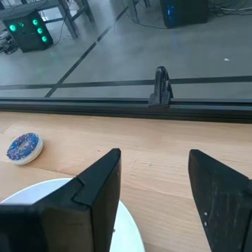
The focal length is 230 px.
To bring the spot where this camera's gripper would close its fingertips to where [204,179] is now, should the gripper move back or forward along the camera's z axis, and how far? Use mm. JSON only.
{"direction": "back", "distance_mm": 22}

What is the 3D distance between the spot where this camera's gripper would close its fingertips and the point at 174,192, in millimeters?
119

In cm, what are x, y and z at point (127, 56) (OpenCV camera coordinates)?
(1.4, -73.1, 237.9)

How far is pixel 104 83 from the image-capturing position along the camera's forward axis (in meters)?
2.107

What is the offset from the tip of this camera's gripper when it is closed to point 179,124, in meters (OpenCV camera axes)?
(0.051, -0.020, 0.167)

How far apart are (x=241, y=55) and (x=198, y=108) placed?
71.94 inches

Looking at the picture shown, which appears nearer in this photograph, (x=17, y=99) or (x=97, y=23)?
(x=17, y=99)

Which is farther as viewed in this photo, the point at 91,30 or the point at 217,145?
the point at 91,30

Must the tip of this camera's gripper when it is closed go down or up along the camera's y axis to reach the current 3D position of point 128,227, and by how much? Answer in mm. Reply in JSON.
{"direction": "down", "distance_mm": 62}

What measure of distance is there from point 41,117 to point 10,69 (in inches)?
126.06

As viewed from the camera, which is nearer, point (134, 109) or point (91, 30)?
point (134, 109)

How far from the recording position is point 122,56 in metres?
2.393

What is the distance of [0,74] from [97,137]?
10.902ft

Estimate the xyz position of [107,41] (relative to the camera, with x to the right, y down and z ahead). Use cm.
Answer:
(-22.6, -104.6, 281.5)

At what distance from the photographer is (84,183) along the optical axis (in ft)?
0.234

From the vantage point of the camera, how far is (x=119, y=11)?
3.551 meters

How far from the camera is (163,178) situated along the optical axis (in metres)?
0.229

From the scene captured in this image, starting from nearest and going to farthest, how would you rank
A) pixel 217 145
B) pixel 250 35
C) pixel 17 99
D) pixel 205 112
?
1. pixel 217 145
2. pixel 205 112
3. pixel 17 99
4. pixel 250 35

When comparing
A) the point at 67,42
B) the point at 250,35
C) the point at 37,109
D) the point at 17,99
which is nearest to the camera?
the point at 37,109

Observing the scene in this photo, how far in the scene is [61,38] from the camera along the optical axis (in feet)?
11.233

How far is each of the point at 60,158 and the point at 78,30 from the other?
3562 millimetres

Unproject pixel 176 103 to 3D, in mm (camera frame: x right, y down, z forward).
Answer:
(63, -29, 283)

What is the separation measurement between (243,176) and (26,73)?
3.132 m

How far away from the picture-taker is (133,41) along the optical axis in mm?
2607

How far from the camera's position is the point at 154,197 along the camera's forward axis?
0.714 feet

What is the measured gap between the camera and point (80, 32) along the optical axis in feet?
11.110

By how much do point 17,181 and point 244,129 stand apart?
0.279 metres
